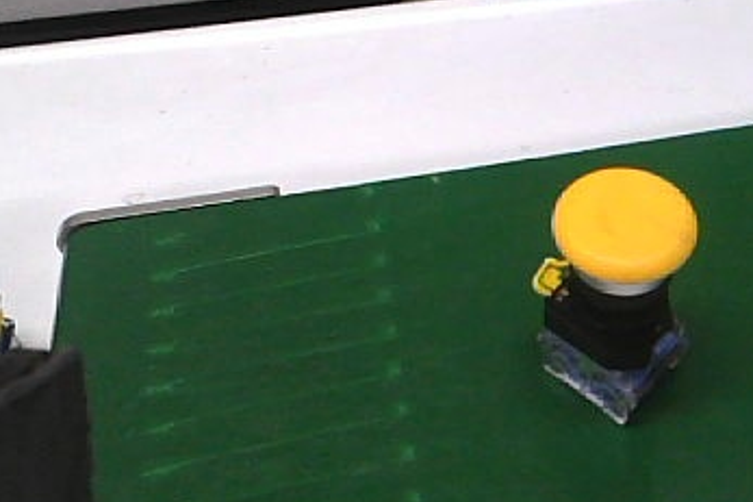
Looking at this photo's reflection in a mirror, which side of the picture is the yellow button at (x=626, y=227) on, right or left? left
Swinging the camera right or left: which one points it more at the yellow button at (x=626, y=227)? right
